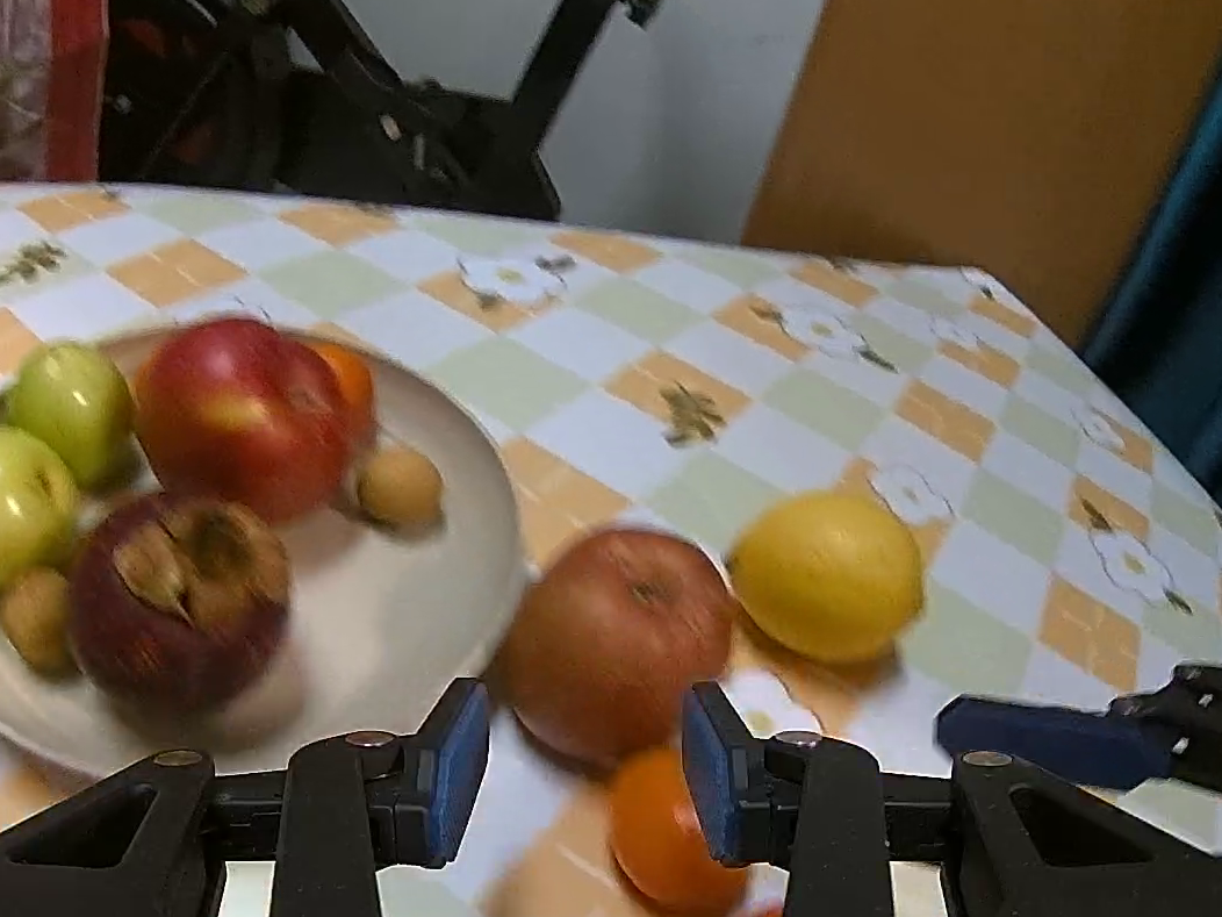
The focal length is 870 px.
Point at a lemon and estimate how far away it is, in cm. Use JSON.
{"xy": [826, 571], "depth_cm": 25.6}
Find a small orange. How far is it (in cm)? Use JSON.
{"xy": [658, 844], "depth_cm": 19.5}
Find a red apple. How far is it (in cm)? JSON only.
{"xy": [238, 414], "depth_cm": 22.5}
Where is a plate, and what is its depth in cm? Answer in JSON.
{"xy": [387, 618], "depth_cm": 25.3}
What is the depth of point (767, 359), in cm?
43.9
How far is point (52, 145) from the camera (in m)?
0.905
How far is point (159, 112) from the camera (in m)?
1.034
